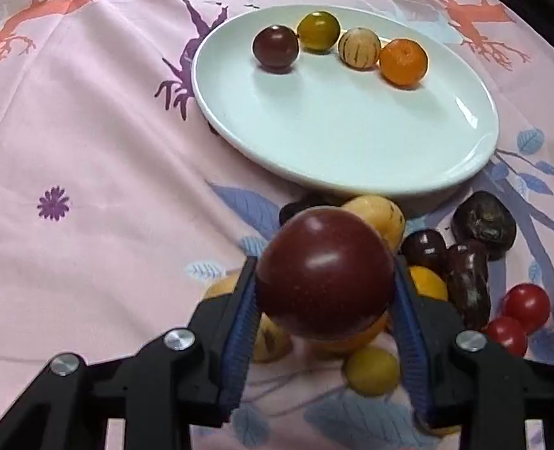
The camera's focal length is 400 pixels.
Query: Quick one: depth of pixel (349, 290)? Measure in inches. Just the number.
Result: 3.8
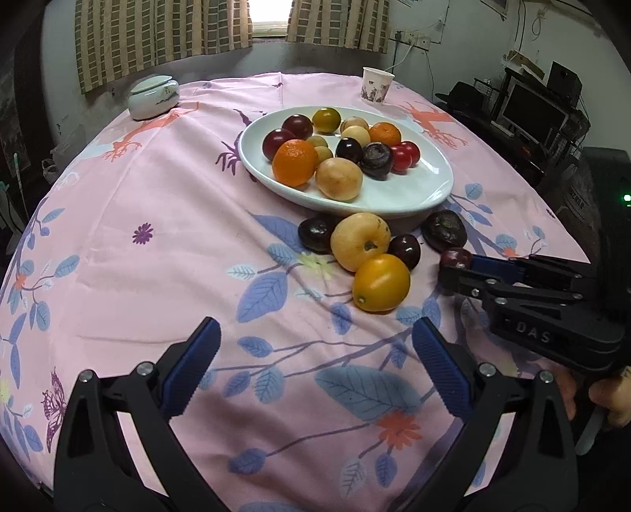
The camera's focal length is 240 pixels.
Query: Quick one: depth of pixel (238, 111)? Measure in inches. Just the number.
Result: 14.5
